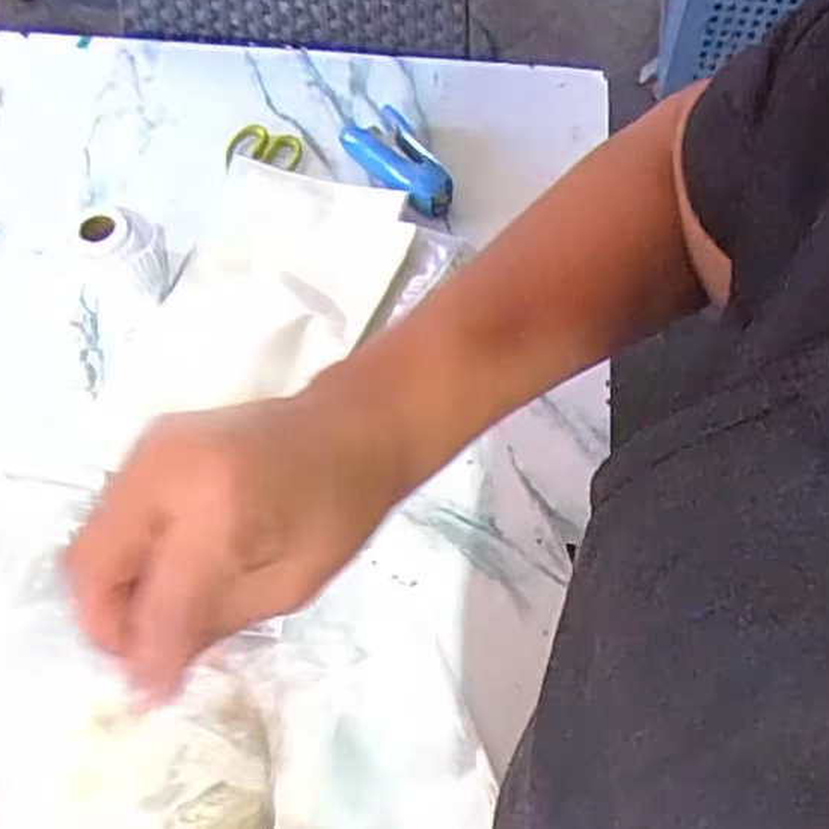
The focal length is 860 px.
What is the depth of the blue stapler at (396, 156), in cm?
73.1
